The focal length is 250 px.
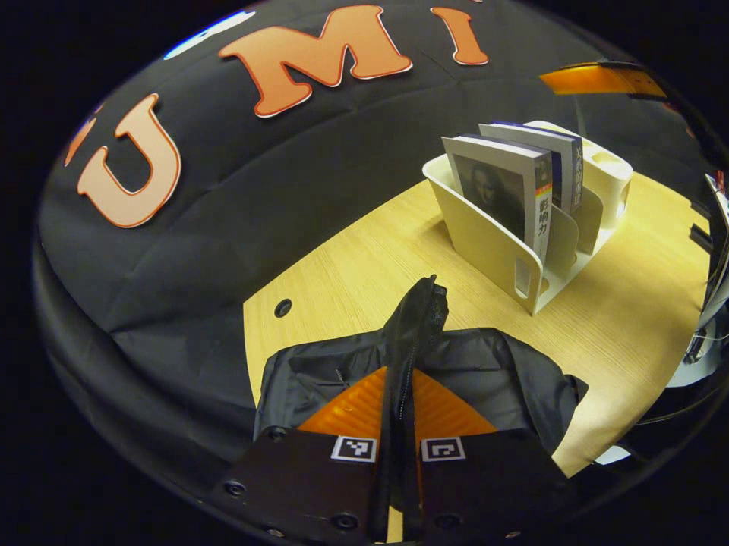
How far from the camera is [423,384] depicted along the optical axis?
0.373ft

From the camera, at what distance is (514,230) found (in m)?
0.266

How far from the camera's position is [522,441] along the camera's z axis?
0.051 meters

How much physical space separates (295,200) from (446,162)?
0.376 m

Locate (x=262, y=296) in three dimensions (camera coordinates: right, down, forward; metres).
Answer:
(-0.310, 0.077, 0.685)

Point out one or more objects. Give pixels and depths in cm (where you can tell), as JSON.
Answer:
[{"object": "wooden table", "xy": [638, 303]}, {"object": "white bookshelf", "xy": [490, 243], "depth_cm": 29.3}, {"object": "black schoolbag", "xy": [509, 379], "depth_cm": 23.8}, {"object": "portrait cover", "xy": [497, 197], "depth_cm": 26.0}]

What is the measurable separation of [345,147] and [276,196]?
21.3 cm

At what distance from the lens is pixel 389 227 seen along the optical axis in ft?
1.968

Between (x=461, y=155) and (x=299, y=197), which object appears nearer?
(x=461, y=155)

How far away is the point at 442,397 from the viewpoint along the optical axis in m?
0.099

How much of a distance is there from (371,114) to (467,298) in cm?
51.4

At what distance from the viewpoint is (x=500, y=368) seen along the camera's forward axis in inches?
9.92

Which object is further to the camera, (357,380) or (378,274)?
(378,274)

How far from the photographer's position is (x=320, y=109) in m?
0.410

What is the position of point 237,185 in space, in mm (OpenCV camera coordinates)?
(-302, -230, 479)

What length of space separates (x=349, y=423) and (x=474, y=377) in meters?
0.245

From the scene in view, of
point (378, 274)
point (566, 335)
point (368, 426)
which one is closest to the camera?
point (368, 426)

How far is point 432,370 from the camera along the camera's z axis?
11.51 inches
